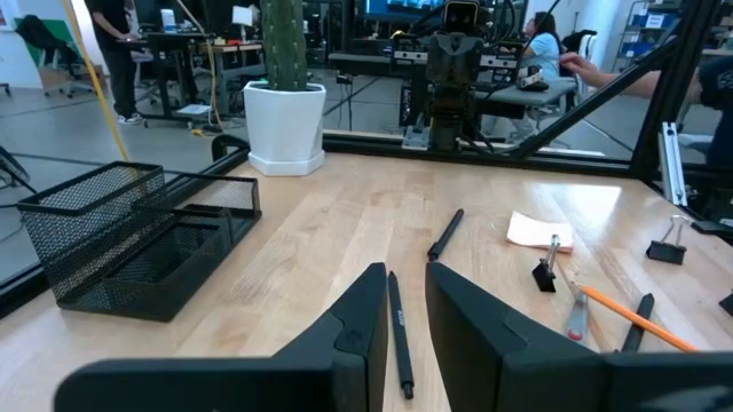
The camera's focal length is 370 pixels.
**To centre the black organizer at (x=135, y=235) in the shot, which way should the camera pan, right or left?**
left

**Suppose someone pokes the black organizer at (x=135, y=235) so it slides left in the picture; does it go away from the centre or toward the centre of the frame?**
away from the centre

